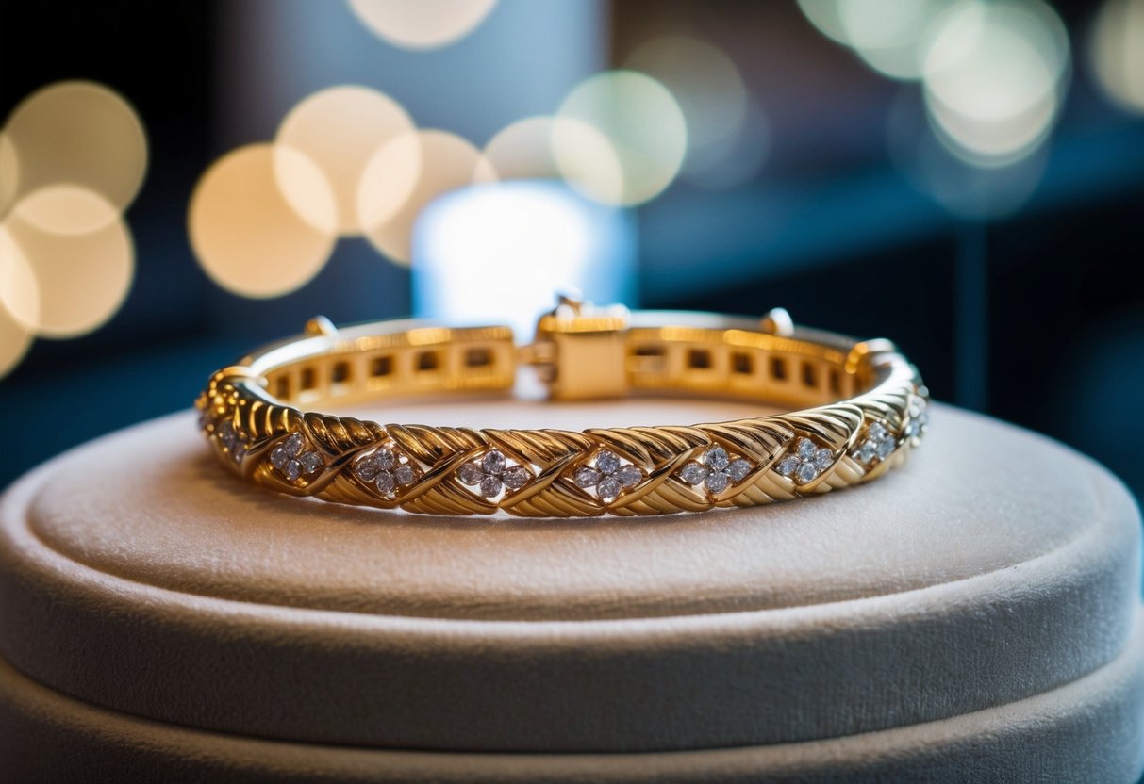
Question: Given the bracelet safety latch at (581,350) and the pave diamond setting at (715,470), return the one farther from the camera.
Answer: The bracelet safety latch is further away.

Question: Pixel (1113,331) closer than 0.5 m to the lens? Write 1 for yes and 0 for no.
Answer: 1

Question: depth of pixel (131,199)
Answer in meters.
Answer: That's 0.279 m.

Question: Give the depth of pixel (847,275) relative to the camera. Answer in meters.
Answer: It's about 0.283 m away.

Question: depth of pixel (916,341)
Answer in meters.
Answer: About 0.283 m from the camera.

